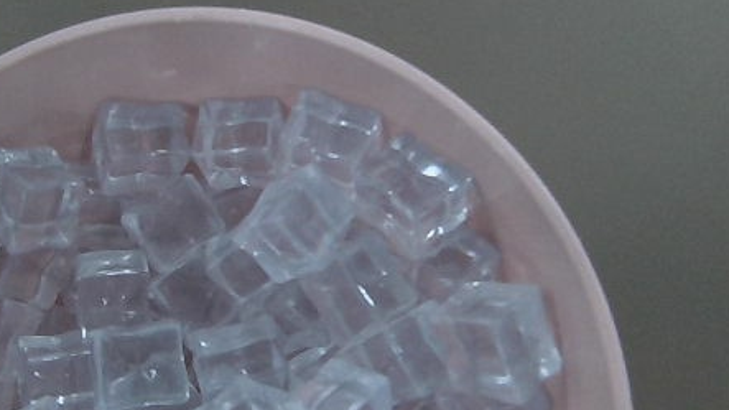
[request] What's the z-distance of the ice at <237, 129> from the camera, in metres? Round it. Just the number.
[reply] 0.21
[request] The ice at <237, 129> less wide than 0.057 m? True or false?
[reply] True
